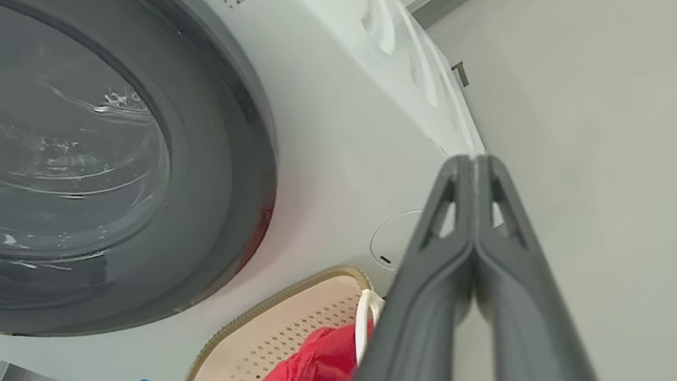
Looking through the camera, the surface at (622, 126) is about 60.7 cm away.
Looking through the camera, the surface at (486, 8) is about 104.8 cm away.
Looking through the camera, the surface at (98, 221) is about 61.6 cm away.
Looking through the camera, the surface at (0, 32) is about 46.8 cm away.
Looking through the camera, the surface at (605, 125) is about 62.9 cm away.
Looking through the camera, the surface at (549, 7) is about 88.2 cm away.
